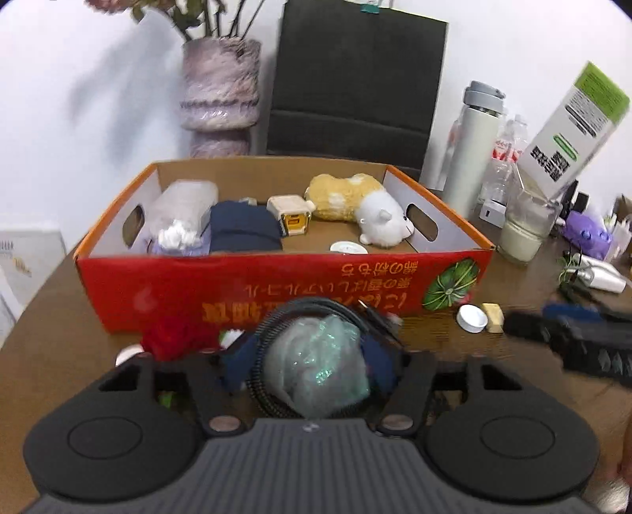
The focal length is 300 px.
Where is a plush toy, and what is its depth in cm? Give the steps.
Position in the image: (362, 209)
Endpoints: (313, 178), (410, 235)
Size in the image = √((410 - 313)² + (235 - 178)²) = 113 px
Physical size ≈ 13.7 cm
Depth = focal length · physical size / size in the image = 300 · 13.7 / 113 = 36.4 cm
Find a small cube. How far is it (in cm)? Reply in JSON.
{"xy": [290, 211], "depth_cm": 31.4}
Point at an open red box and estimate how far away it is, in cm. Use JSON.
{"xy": [284, 288], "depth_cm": 19.0}
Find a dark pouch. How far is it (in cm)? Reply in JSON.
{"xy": [243, 229], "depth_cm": 24.9}
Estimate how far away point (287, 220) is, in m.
0.318
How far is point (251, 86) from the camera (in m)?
0.377
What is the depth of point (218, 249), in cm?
22.6
